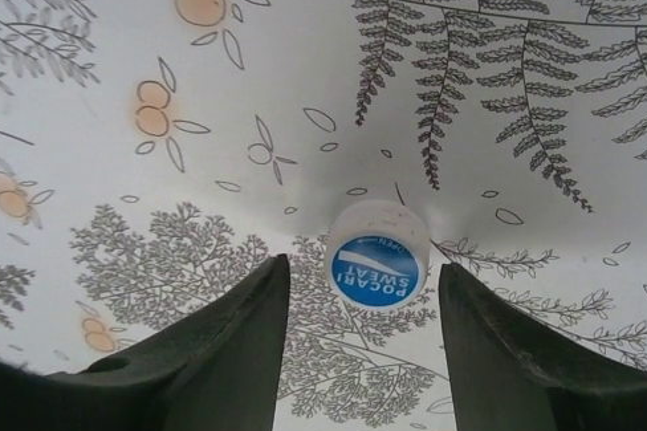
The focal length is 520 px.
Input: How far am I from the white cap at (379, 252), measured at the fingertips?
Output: ~0.7 in
